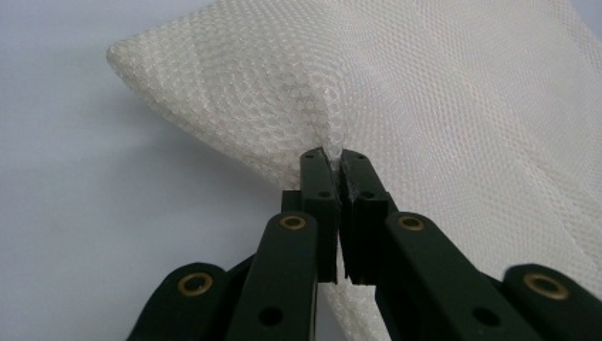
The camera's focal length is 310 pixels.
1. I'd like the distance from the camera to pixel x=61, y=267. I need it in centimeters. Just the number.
12
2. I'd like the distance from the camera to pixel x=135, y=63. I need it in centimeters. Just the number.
12
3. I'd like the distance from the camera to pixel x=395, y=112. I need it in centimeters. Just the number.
19
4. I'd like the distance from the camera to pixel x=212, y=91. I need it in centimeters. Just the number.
13
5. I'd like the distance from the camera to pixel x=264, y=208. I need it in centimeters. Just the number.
15
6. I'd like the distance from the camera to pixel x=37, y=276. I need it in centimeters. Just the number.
12
